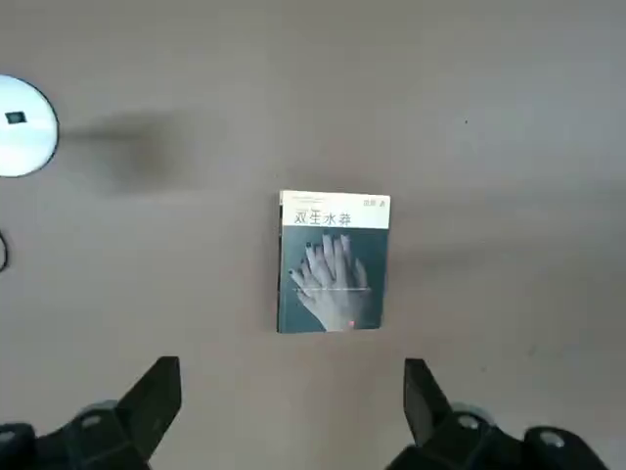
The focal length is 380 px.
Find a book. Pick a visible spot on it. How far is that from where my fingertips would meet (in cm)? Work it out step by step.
Where the fingertips would meet: pixel (294, 363), depth ≈ 15.6 cm
Book: pixel (334, 237), depth ≈ 56.7 cm
Forward = object depth − fingertip depth = 56.7 − 15.6 = 41.1 cm
Right of the fingertips ≈ 3.7 cm
Down from the fingertips ≈ -5.5 cm
Straight-line distance = √(forward² + right² + down²) = √(41.1² + 3.7² + (-5.5)²) = 41.6 cm
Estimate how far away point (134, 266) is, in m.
0.582
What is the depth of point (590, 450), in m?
0.084
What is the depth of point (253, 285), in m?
0.596
